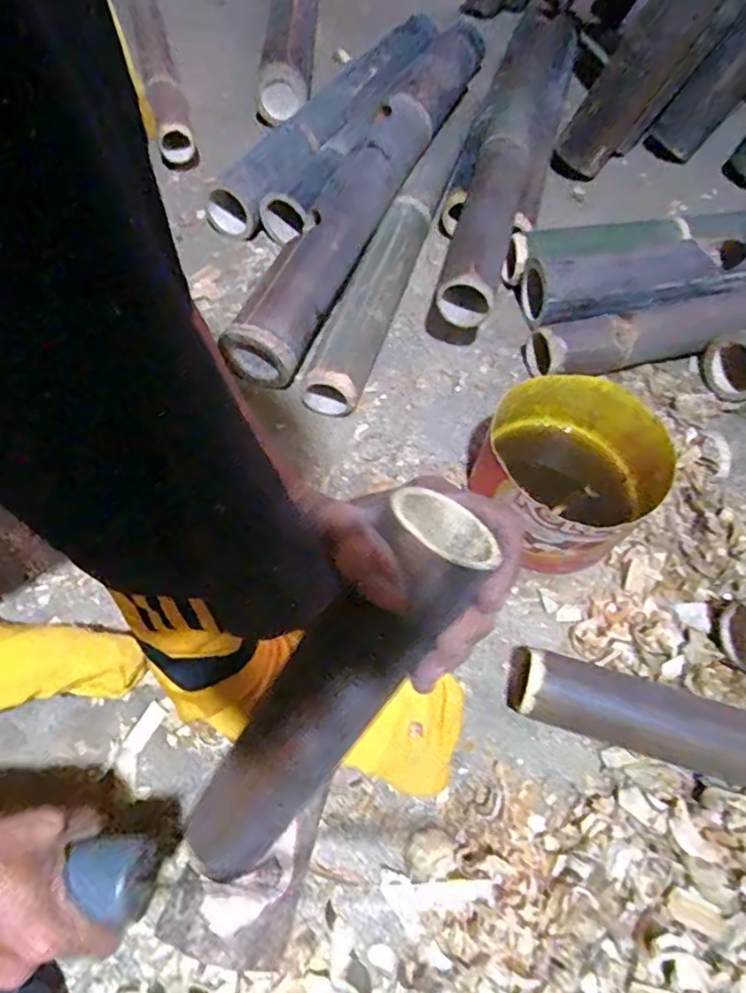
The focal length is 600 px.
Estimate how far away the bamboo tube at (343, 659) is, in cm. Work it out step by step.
Opposite edges: (462, 506), (194, 857)
Real size ≈ 21.1 cm
Size in the image = √((462 − 194)² + (857 − 506)²) = 442 px
Distance = focal length × real size ÷ size in the image = 600 × 21.1 ÷ 442 = 28.6 cm
